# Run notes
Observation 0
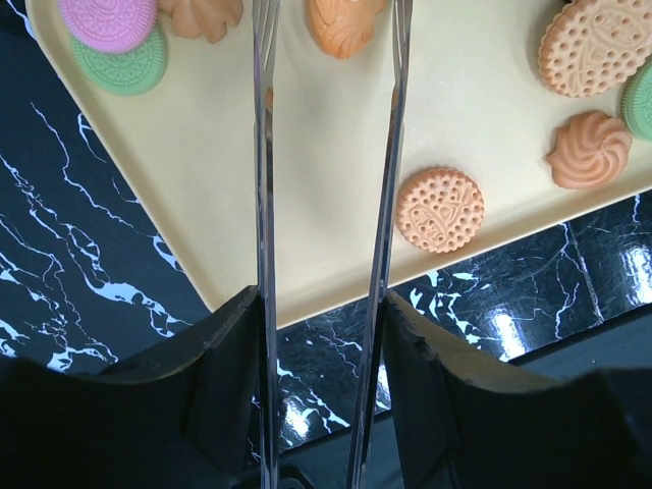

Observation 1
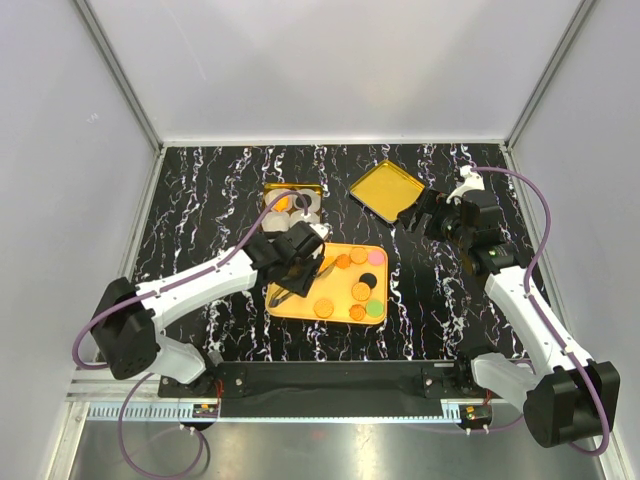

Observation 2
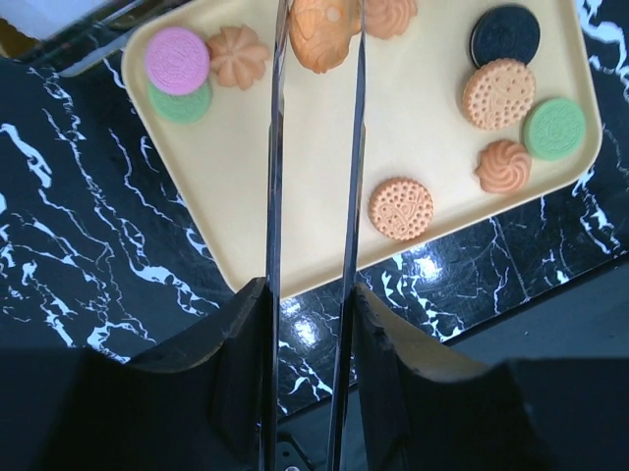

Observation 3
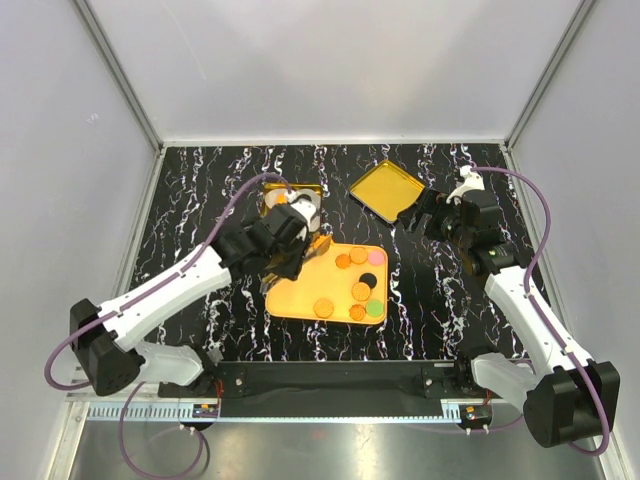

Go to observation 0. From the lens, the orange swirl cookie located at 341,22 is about 180 millimeters away.
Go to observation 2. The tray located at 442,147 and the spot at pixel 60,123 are 288 millimeters apart.
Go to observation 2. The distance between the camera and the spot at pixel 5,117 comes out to 280 millimeters.
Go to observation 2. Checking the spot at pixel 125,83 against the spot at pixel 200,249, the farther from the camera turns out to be the spot at pixel 200,249.
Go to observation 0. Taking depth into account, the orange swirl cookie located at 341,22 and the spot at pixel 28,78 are 166 millimeters apart.
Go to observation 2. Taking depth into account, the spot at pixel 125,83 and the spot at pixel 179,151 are 56 millimeters apart.
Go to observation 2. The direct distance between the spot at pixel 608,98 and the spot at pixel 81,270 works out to 438 millimeters.
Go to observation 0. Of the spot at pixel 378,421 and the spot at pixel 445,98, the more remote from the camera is the spot at pixel 378,421.
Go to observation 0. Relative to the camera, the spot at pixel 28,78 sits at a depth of 205 millimeters.
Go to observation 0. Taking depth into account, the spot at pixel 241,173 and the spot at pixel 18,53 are 126 millimeters apart.
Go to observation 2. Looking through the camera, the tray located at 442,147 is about 291 millimeters away.
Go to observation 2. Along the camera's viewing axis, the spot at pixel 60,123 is 282 millimeters out.
